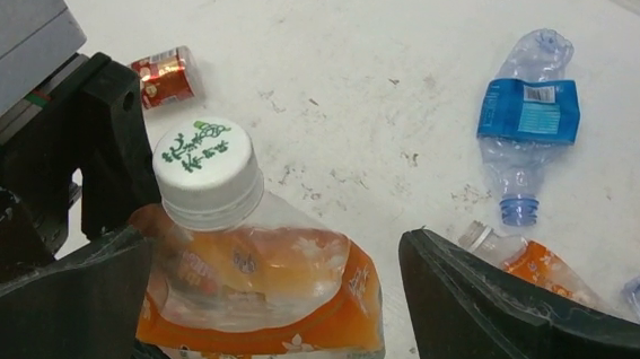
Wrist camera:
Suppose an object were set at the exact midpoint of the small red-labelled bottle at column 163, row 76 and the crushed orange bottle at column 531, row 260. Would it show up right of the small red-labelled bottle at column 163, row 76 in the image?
yes
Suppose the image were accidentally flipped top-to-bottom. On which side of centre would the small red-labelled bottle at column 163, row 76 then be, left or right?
left
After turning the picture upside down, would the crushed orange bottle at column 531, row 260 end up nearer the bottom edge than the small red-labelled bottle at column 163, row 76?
no
